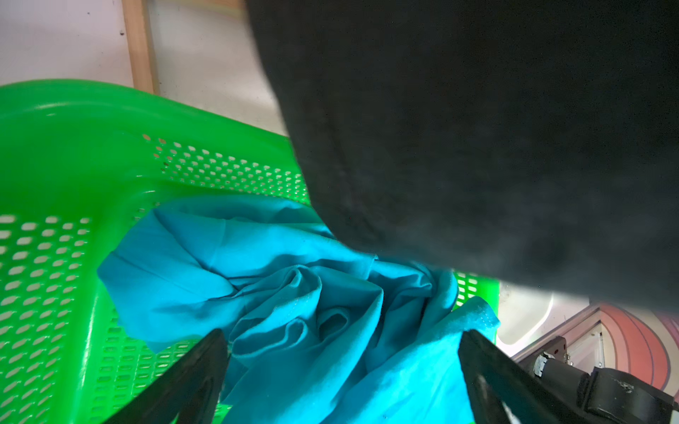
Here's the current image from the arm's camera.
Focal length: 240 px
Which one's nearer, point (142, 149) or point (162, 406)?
point (162, 406)

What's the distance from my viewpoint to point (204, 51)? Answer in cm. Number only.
21.5

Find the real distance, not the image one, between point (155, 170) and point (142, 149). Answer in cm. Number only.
2.9

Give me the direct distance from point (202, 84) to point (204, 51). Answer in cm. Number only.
2.9

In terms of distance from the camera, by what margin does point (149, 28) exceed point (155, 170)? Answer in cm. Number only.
2.8

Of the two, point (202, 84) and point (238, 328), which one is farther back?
point (202, 84)

